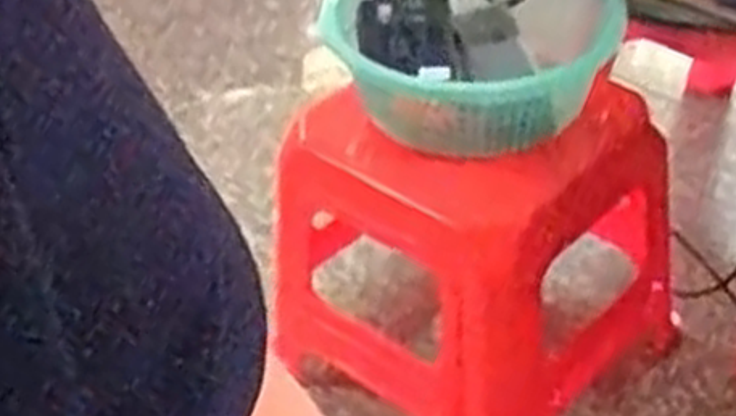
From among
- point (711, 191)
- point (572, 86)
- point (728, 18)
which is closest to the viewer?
point (572, 86)

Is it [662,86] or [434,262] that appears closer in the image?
[434,262]

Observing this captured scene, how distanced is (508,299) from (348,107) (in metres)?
0.20

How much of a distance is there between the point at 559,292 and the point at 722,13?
323 millimetres

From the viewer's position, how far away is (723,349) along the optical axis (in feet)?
3.78

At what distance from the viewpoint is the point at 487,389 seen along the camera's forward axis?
1.01 m

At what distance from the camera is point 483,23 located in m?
1.06

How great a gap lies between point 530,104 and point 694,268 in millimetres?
350

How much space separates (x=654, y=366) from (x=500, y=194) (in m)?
0.30

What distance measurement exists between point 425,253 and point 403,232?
2.8 cm

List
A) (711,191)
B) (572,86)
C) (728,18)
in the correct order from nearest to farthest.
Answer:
(572,86) → (728,18) → (711,191)

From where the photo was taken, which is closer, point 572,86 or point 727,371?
point 572,86

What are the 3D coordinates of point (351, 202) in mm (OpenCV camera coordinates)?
(-13, -5, 991)

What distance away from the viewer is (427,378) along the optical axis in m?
1.04

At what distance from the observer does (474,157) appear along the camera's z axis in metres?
0.95

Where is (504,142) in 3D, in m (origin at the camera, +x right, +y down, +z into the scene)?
(0.106, -0.051, 0.938)

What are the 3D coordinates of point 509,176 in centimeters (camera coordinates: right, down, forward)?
(11.0, -2.4, 94.1)

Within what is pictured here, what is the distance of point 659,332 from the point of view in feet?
3.65

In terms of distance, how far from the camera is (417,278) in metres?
1.24

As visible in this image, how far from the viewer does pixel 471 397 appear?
1022mm

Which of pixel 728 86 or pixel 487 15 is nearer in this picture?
pixel 487 15

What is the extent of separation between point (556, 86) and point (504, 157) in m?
0.07

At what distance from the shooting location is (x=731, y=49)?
1.04 m
